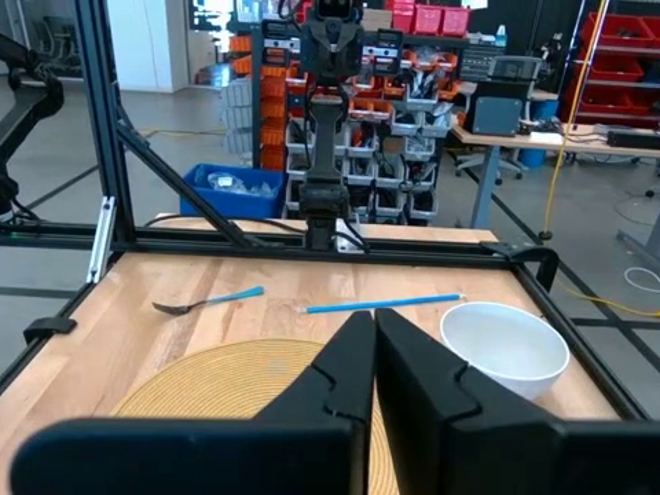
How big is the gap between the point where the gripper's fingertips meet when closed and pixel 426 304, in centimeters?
62.7

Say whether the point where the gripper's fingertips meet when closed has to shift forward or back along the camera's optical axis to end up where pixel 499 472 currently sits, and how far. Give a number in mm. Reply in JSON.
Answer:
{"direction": "back", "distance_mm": 65}

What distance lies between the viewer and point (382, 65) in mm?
2152

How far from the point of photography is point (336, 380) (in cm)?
6.7

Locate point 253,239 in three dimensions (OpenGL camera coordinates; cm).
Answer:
(-14.2, 1.4, -82.2)

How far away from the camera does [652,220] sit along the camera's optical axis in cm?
335.9

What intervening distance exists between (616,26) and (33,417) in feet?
16.921

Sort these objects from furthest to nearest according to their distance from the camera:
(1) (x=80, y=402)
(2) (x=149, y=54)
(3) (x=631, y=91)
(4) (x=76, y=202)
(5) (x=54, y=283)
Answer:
(2) (x=149, y=54), (3) (x=631, y=91), (4) (x=76, y=202), (5) (x=54, y=283), (1) (x=80, y=402)

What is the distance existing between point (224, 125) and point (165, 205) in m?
0.651

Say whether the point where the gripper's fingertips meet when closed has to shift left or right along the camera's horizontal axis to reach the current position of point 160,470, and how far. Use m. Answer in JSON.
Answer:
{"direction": "left", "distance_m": 0.024}

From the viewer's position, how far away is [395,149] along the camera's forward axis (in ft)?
7.613

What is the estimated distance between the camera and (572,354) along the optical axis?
619 mm

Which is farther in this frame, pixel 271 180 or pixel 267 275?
pixel 271 180

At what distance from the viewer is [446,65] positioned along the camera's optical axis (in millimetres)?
2152

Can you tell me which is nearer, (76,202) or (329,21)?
(329,21)

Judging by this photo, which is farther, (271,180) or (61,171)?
(61,171)

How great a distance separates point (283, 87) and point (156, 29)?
3402 millimetres

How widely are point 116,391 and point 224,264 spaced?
0.316 metres

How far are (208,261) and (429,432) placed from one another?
768 mm

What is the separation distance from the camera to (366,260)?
2.703 ft

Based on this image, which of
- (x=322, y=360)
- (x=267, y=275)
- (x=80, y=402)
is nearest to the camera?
(x=322, y=360)

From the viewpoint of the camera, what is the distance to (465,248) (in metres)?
0.879

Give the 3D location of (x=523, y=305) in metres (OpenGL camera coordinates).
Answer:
(0.317, -0.096, -0.726)

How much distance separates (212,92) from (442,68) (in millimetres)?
4127

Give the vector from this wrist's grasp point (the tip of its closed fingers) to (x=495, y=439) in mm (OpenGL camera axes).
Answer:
(7, -1, 64)

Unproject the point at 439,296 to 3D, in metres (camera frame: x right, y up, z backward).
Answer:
(0.180, -0.081, -0.733)

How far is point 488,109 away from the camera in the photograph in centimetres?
224.1
